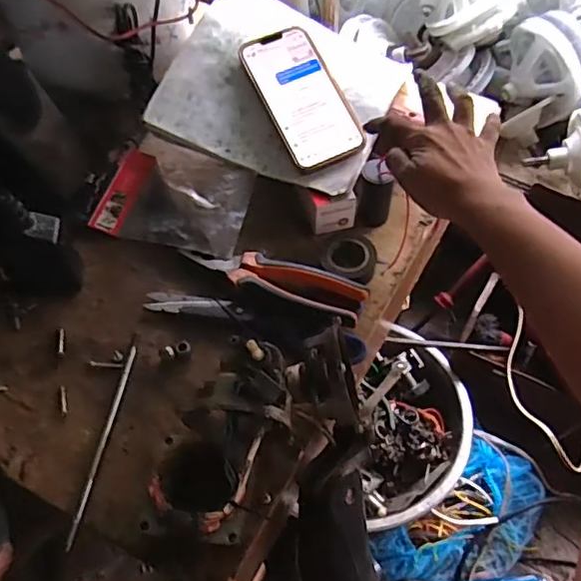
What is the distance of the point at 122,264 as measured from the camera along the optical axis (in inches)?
22.72

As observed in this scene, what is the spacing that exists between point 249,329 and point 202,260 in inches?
3.70

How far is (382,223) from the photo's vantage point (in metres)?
0.601

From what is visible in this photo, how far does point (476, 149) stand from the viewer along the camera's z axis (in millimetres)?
481

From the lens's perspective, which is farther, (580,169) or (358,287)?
(580,169)

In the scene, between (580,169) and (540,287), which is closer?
(540,287)

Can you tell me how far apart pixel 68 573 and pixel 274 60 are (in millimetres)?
659

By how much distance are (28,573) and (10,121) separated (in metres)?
0.545

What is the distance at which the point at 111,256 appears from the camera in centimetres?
58.2

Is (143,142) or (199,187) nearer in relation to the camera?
(199,187)

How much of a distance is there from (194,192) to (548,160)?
517 mm

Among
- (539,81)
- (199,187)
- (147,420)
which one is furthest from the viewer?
(539,81)

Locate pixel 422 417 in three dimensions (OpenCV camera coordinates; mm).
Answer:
(176, 170, 729)

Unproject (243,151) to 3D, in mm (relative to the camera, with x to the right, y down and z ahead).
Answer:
(-48, -144, 593)

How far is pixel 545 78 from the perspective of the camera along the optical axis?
827mm

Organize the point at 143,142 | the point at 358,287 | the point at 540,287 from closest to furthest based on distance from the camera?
the point at 540,287 → the point at 358,287 → the point at 143,142

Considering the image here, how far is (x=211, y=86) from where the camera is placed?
609mm

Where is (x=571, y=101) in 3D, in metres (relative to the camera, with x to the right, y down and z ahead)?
(0.420, -0.283, 0.818)

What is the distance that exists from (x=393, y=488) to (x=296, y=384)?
343 millimetres

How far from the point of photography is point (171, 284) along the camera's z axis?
0.559 meters

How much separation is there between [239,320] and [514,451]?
0.442m

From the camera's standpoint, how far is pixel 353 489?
0.470 metres

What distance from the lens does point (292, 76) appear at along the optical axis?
60.3 cm
